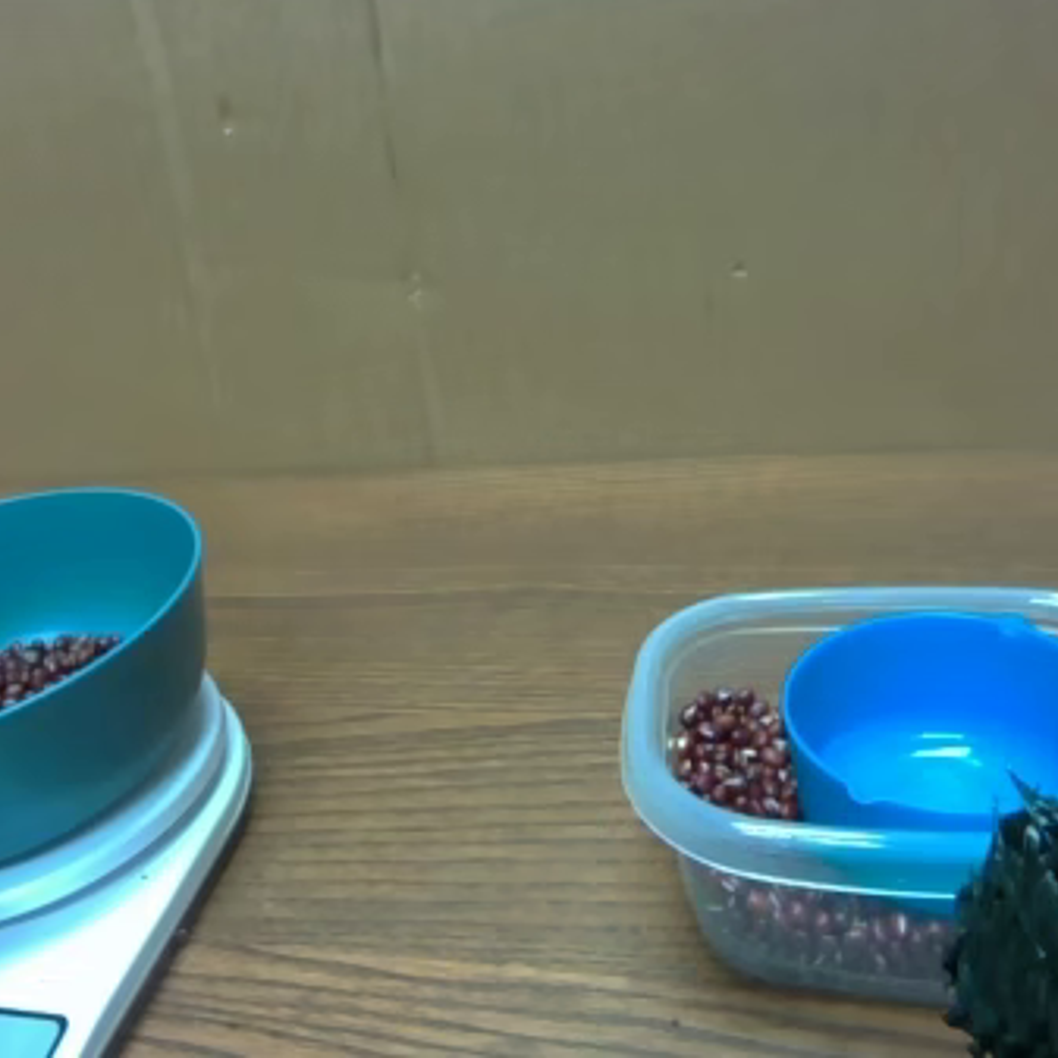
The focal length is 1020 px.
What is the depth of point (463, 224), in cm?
59.7
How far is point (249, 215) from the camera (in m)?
0.619
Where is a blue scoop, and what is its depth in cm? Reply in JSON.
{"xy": [940, 701], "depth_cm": 31.9}
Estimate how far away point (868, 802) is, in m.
0.265
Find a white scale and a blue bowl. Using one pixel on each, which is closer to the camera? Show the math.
White scale: pixel (95, 899), depth ≈ 31.8 cm
Blue bowl: pixel (73, 560), depth ≈ 42.0 cm
Depths: 31.8 < 42.0
Answer: white scale
